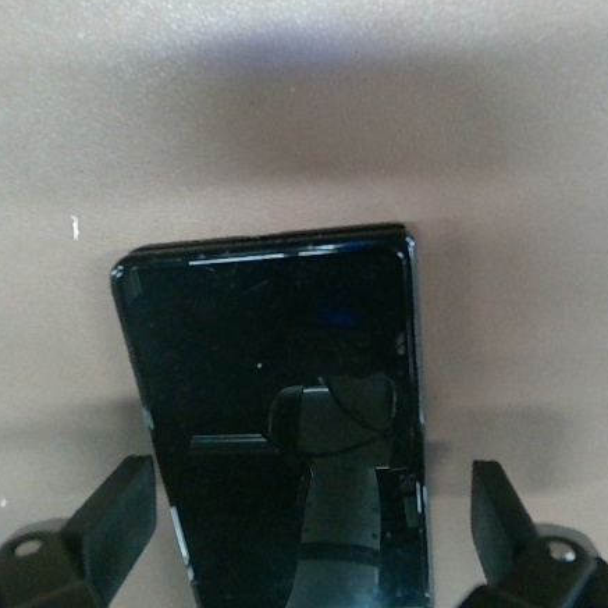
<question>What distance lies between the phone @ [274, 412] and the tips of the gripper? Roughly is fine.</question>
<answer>The Euclidean distance from the gripper fingertips to the phone @ [274, 412] is 4 cm.</answer>
